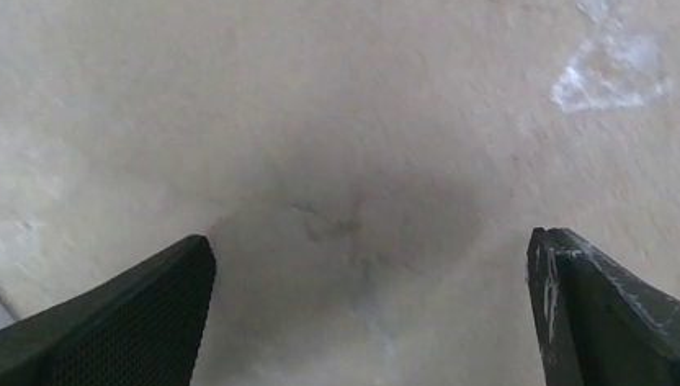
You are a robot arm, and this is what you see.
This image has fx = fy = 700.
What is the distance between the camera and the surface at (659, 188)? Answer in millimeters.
The surface at (659, 188) sits about 172 millimetres away.
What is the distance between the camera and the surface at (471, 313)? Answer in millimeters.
The surface at (471, 313) sits about 171 millimetres away.
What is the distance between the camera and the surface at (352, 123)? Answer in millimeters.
The surface at (352, 123) sits about 155 millimetres away.
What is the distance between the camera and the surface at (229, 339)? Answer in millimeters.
The surface at (229, 339) sits about 163 millimetres away.
